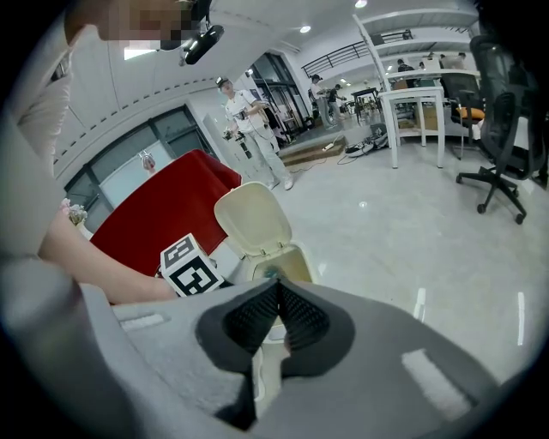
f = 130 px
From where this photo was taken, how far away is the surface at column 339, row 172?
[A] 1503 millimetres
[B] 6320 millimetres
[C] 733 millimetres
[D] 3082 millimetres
[A] 1503 millimetres
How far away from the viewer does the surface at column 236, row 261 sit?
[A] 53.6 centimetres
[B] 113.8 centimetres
[B] 113.8 centimetres
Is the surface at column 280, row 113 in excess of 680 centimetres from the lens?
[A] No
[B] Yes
[A] No
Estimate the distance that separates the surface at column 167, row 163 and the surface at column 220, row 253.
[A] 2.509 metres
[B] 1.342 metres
[A] 2.509 metres
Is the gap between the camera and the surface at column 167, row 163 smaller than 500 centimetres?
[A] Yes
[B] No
[A] Yes
